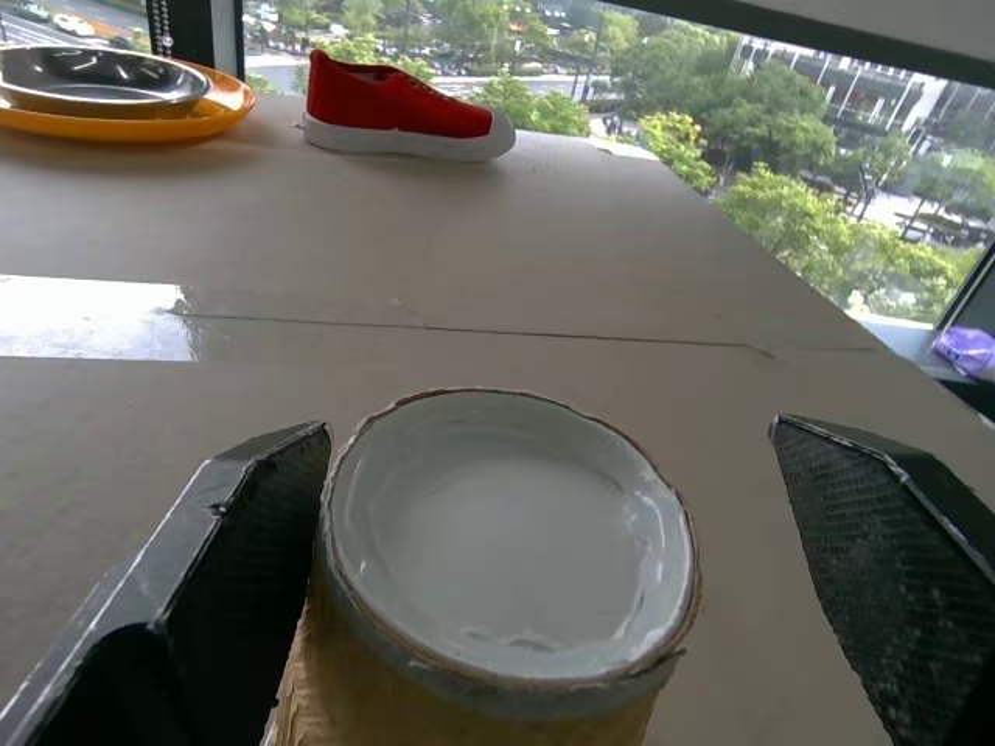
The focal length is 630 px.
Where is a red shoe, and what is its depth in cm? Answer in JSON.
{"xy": [423, 128], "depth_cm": 53.0}
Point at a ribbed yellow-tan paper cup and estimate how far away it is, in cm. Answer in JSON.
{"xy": [370, 679], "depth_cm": 7.0}
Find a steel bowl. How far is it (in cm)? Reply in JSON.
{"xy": [70, 81], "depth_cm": 48.5}
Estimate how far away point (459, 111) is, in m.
0.532
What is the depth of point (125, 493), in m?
0.188
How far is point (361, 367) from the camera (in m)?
0.265
